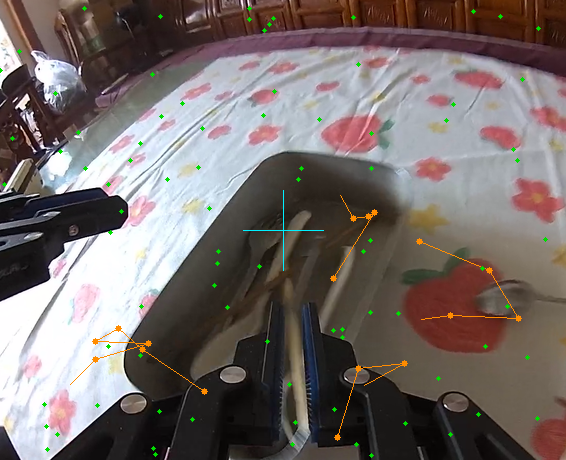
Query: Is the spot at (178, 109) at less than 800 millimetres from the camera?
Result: Yes
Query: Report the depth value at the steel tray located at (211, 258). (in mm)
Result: 224 millimetres
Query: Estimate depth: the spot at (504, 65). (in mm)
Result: 400 millimetres
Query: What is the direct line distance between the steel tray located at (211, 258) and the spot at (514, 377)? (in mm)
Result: 223 millimetres
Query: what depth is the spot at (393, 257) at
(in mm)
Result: 229 millimetres
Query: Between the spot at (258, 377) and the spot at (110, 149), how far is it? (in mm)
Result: 574 millimetres
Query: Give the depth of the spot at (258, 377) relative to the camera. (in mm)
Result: 78 millimetres
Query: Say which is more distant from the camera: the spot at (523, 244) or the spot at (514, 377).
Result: The spot at (523, 244)
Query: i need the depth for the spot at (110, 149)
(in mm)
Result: 519 millimetres
